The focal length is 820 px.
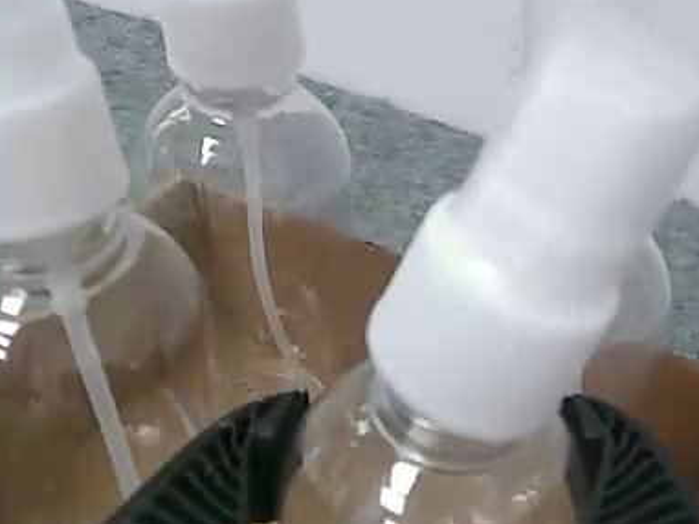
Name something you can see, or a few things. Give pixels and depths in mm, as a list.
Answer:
- held bottle (441, 519): 103 mm

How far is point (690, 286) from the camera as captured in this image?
32.5 centimetres

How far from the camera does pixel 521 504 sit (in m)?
0.104

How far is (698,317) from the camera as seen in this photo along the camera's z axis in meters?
0.312

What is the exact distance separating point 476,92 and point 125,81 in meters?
0.185

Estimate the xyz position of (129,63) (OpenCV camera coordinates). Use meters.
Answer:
(-0.118, -0.108, 0.462)

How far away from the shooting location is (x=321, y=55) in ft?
1.434

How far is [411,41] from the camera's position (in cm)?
40.6

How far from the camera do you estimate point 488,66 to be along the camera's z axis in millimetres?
396

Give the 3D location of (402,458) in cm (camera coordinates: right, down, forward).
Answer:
(0.7, 2.4, 10.2)

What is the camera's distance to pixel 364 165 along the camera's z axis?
404 mm

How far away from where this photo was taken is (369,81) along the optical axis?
0.433 m

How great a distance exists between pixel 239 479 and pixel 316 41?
0.356m
